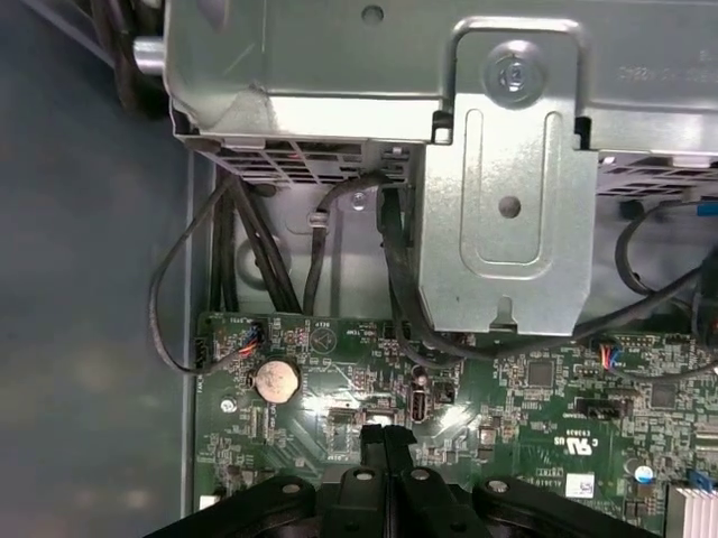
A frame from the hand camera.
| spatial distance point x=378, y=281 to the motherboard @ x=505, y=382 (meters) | 0.077 |
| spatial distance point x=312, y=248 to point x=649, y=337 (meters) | 0.165 |
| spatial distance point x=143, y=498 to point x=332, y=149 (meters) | 0.150 |
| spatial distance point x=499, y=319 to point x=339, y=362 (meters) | 0.101 |
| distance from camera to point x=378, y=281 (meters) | 0.221 |
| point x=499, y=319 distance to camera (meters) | 0.125 |
